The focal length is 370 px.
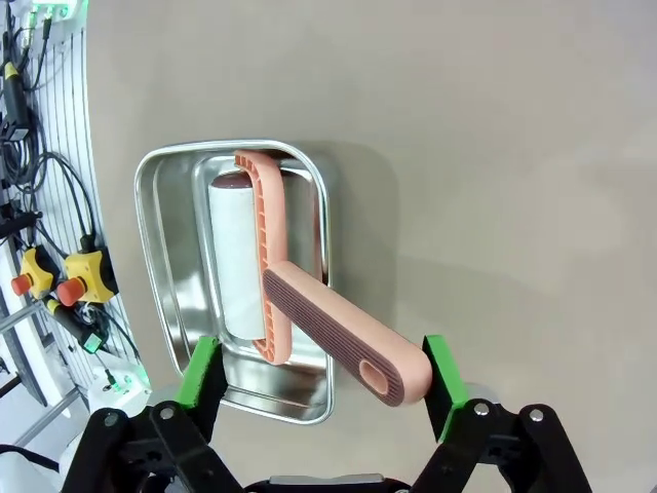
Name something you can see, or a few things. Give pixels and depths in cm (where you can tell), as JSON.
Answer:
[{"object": "white roll", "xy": [234, 258]}, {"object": "salmon ribbed handle", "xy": [329, 333], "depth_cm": 14.9}]

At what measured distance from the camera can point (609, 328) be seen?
200mm

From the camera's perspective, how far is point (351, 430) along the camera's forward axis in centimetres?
30.2

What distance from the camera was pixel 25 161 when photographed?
1.722ft

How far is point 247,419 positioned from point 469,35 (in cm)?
36.9

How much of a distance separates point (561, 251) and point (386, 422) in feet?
0.633

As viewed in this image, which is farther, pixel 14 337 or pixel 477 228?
pixel 14 337

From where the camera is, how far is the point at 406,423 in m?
0.281

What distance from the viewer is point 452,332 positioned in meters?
0.239

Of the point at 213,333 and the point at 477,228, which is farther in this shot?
the point at 213,333

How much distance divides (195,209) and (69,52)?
1.515 ft

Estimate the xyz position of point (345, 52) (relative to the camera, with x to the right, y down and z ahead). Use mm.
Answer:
(9, -117, 197)

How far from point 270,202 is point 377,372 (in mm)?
106

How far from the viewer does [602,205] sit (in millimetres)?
179

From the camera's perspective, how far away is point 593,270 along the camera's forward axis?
19.3cm

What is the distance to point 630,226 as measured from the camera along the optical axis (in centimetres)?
17.5

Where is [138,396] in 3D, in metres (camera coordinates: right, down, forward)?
(-0.358, 0.269, 0.596)

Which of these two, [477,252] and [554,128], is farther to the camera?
[477,252]
